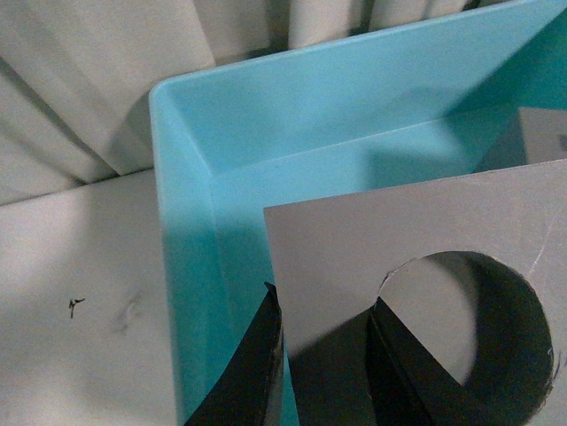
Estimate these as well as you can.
(1) What depth does the camera see the cube @ x=373, y=239 at? Answer in m.
Solution: 0.091
(2) Would you say the spot at x=326, y=79 or the spot at x=119, y=188 is farther from the camera?
Solution: spot at x=119, y=188
(3) In this picture, how far from the camera is the spot at x=244, y=290? Answer in m.
Solution: 0.253
(4) How much distance separates the camera from the spot at x=496, y=176? Answer in m.
Solution: 0.096
(5) The spot at x=290, y=90 or the spot at x=19, y=245, which one's closer?
Solution: spot at x=290, y=90
(6) Compute the norm of the vector from the spot at x=19, y=245 to the cube @ x=373, y=239. Answer in m.
Solution: 0.320
